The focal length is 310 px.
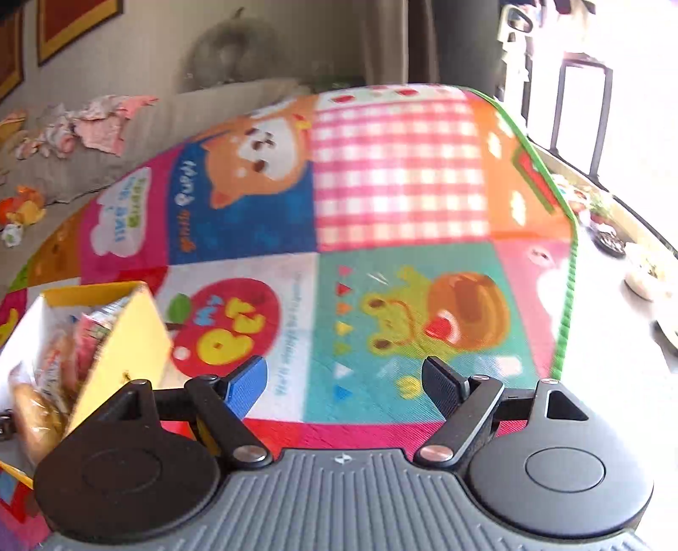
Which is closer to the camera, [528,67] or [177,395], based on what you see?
[177,395]

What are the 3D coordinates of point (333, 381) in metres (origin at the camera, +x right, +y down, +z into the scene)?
(-0.008, 0.077, 0.244)

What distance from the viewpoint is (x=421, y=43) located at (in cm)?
51.7

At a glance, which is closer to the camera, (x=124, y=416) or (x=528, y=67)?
(x=124, y=416)

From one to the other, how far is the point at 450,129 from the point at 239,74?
35.16 inches

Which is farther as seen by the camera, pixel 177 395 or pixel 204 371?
pixel 204 371

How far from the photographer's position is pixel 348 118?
0.342 metres

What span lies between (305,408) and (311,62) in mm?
1141

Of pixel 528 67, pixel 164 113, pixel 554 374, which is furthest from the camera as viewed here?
pixel 528 67

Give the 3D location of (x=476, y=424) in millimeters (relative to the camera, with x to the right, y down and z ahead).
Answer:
(32, 33, 66)

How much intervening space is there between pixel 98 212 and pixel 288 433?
0.437 m

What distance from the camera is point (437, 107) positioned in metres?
0.328

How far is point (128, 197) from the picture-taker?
365mm

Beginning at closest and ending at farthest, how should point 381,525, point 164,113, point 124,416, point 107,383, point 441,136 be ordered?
1. point 381,525
2. point 124,416
3. point 107,383
4. point 441,136
5. point 164,113

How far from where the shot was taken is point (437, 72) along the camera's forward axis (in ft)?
1.984

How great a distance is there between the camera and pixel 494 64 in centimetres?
66.2

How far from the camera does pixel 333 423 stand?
0.705ft

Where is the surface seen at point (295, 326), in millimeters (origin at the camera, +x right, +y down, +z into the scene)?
(-44, 38, 288)

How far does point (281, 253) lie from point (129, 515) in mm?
331

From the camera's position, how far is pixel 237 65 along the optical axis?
849mm

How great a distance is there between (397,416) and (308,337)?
0.107 metres

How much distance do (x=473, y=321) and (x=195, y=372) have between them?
0.254 meters

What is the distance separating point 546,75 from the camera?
79.52 inches
